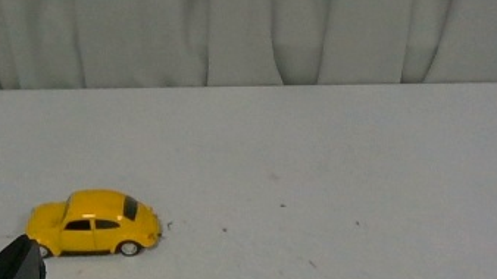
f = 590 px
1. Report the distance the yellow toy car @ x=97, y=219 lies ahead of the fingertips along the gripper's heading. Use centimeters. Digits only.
24.8
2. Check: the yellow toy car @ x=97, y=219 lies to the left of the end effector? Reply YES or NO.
YES
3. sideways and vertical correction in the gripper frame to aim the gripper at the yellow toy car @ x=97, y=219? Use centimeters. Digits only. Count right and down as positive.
(-8.6, 21.0)
